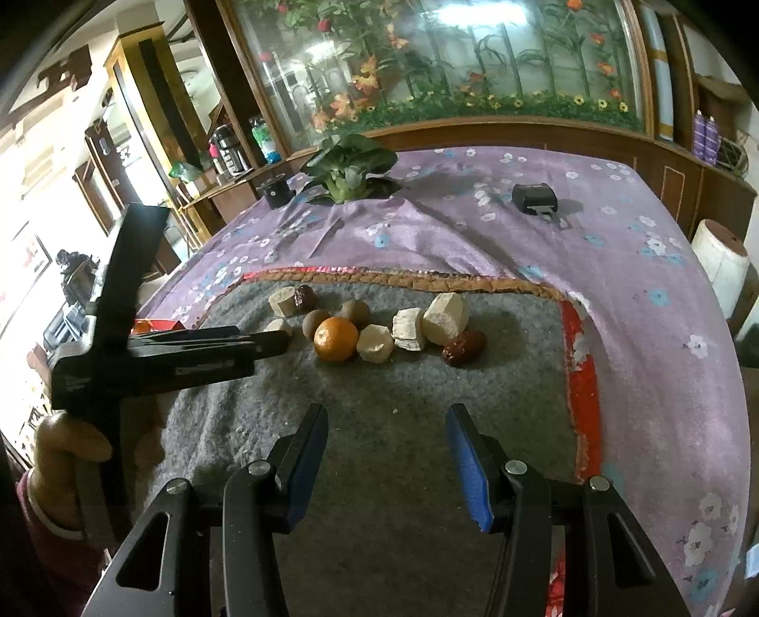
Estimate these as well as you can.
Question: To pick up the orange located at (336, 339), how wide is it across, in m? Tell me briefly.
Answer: The orange located at (336, 339) has a width of 0.032 meters.

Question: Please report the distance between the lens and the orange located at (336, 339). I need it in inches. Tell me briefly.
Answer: The estimated depth of the orange located at (336, 339) from the camera is 7.9 inches.

